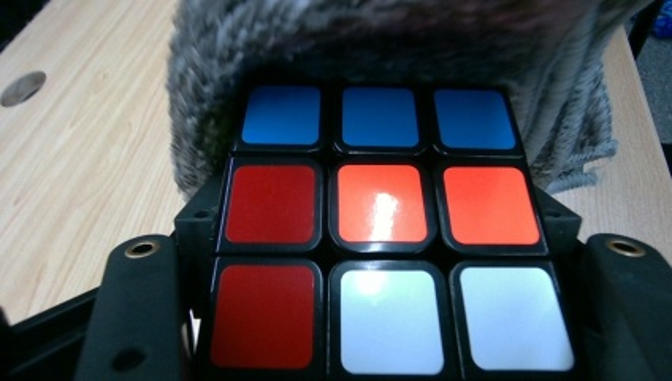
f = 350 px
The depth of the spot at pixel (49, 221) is 24.4cm.
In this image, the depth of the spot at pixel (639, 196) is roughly 16.8cm.
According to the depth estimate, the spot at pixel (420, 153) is 7.7cm from the camera.
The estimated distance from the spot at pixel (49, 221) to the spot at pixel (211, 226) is 24.6cm.
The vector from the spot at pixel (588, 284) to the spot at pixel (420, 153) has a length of 4.1cm.
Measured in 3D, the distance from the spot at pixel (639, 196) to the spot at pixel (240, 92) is 19.5cm.
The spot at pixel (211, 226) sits 7.4cm from the camera.
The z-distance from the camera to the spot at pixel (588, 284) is 6.5cm.
